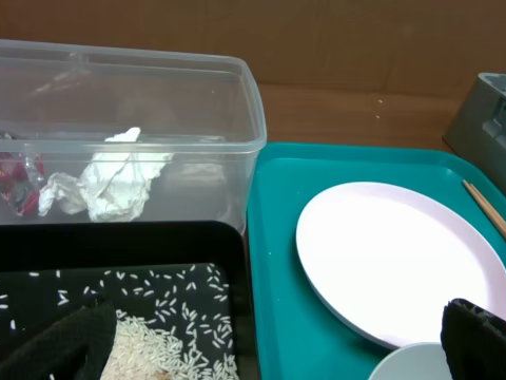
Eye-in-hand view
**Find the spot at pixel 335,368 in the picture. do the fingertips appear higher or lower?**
In the picture, the fingertips appear higher than the spot at pixel 335,368.

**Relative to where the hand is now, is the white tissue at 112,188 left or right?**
Hmm, left.

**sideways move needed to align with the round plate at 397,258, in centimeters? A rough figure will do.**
Estimate: 11 cm to the right.

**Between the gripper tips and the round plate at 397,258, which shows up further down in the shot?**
The gripper tips are further down in the shot.

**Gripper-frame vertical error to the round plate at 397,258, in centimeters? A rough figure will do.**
Shift 12 cm down.

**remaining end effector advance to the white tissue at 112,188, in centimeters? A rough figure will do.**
Close to 16 cm.

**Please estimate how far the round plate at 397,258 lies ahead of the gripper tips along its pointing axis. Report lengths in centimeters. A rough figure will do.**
The round plate at 397,258: 19 cm.

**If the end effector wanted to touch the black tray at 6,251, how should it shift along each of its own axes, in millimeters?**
It's 197 mm to the left, 74 mm down and 128 mm forward in the gripper's frame.

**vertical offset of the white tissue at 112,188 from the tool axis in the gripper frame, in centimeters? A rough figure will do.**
Shift 4 cm down.

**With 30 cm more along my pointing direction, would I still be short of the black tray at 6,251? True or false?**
false

